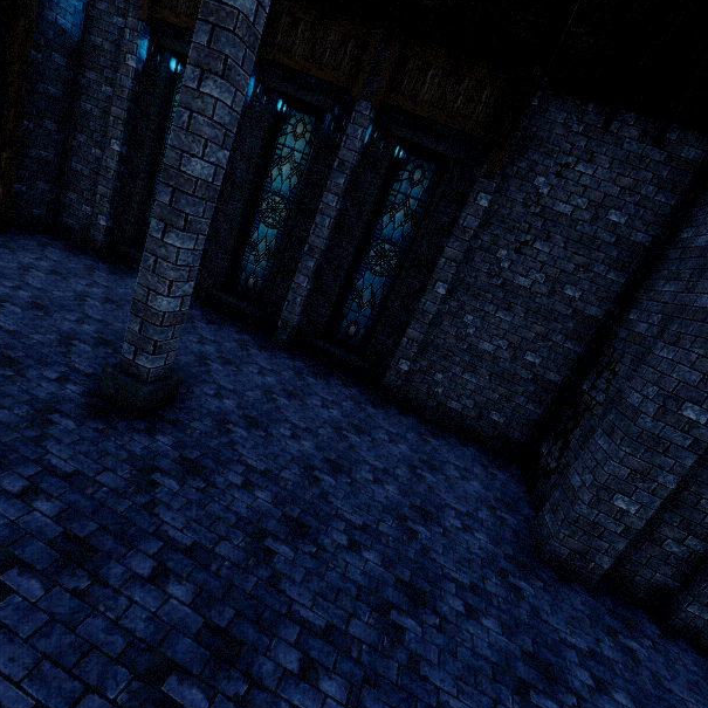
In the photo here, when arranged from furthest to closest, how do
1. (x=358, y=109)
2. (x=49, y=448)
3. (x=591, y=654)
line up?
(x=358, y=109) → (x=591, y=654) → (x=49, y=448)

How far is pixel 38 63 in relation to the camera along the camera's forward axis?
875 centimetres

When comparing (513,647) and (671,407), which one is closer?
(513,647)

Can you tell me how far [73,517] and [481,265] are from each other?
25.7 feet

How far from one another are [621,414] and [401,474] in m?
3.38

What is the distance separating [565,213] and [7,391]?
9495mm

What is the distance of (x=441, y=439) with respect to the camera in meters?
8.30

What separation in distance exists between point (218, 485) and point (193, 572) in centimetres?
118

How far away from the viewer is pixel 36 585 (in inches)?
112

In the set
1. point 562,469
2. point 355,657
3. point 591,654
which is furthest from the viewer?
point 562,469

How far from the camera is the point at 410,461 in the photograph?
685 centimetres

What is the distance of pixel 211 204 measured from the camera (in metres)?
4.56

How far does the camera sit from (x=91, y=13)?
9.12 meters

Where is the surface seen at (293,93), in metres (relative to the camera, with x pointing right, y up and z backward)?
(-1.35, 5.78, -8.37)

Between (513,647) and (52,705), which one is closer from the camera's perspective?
(52,705)

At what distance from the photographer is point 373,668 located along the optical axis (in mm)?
3264

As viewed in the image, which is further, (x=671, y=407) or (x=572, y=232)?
(x=572, y=232)

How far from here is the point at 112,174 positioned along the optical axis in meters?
9.78

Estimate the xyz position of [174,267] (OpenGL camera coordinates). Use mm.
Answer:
(-2147, 1036, -4495)

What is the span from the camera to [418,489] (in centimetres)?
611

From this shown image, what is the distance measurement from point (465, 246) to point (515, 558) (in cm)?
586

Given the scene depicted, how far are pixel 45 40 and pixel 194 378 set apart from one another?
906 centimetres

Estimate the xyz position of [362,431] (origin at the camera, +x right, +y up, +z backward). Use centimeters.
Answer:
(16, -149, -719)
